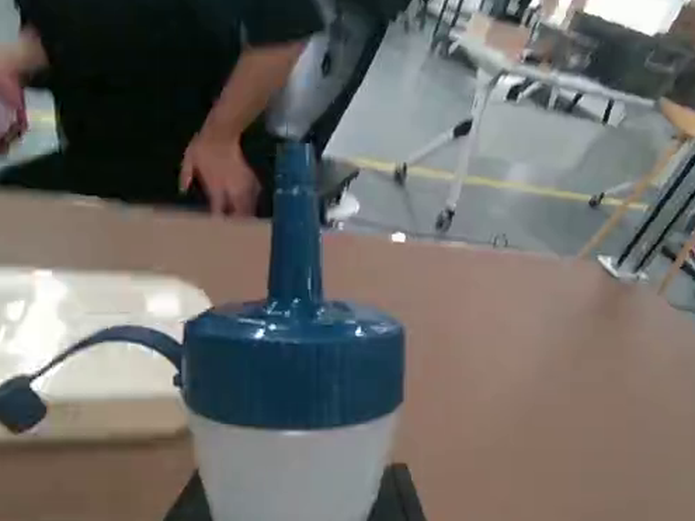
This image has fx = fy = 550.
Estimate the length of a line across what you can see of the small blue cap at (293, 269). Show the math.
Actual size ≈ 5.6 cm
Edge pixels: (293, 143), (293, 429)
Apparent size = 429 − 143 = 286 px
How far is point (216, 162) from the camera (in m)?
0.84
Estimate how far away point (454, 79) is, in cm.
501.5
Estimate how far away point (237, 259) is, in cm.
59.6
